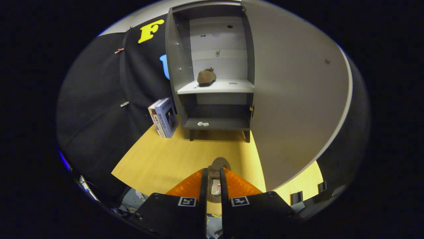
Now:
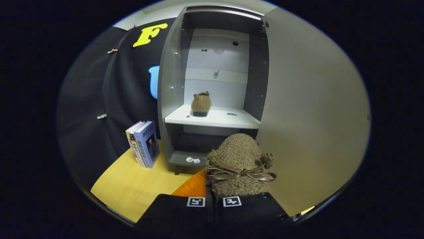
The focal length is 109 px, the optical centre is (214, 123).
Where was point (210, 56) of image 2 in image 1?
[209, 40]
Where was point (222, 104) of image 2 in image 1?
[227, 76]
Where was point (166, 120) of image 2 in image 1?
[178, 92]
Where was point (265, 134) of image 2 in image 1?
[259, 98]
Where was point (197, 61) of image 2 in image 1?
[199, 45]
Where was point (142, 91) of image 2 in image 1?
[158, 76]
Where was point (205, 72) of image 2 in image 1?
[208, 53]
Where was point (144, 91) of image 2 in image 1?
[160, 76]
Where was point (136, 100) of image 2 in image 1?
[154, 84]
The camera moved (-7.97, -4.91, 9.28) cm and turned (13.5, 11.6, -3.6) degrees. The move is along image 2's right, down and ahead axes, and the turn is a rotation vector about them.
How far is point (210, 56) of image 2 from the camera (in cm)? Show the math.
Match in image 1: (209, 40)
Lens distortion: too large to triangulate
Depth ≈ 47.1 cm
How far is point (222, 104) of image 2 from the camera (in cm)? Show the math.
Match in image 1: (227, 76)
Lens distortion: too large to triangulate
Depth ≈ 59.1 cm
